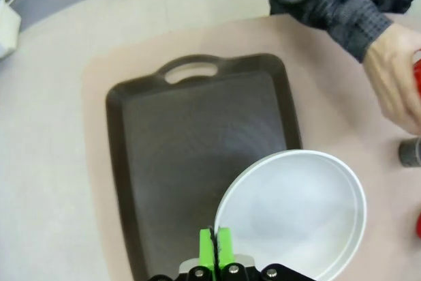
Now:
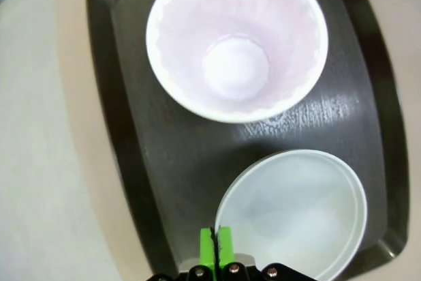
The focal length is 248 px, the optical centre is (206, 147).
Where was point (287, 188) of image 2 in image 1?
hidden
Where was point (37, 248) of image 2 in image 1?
[30, 266]
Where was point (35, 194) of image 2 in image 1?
[35, 216]
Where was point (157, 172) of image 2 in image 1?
[144, 221]
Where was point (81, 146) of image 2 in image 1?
[96, 197]
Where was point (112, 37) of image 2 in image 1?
[122, 130]
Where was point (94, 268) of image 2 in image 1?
out of view
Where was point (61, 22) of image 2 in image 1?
[87, 107]
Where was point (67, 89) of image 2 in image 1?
[90, 157]
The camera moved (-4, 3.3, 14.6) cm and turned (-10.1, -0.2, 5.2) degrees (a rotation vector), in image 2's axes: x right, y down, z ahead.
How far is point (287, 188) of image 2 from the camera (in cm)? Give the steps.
Match in image 1: hidden, so can't triangulate
Estimated depth ≈ 16.1 cm
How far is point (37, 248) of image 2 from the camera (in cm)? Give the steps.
Match in image 1: (30, 266)
Lens distortion: too large to triangulate
Estimated depth ≈ 128.6 cm
